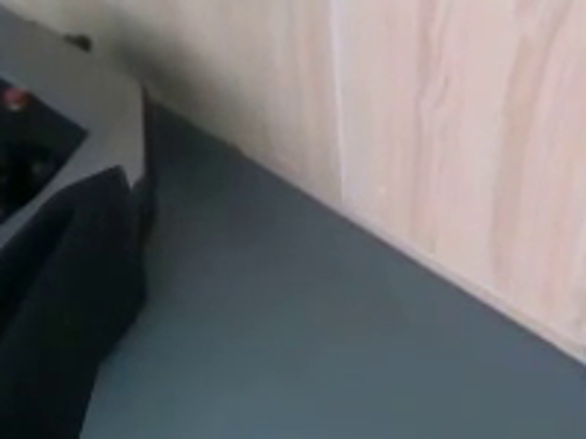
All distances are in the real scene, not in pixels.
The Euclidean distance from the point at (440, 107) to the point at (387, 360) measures 324 mm.
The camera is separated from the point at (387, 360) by 1140 mm.
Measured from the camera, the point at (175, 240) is 1277 mm away.
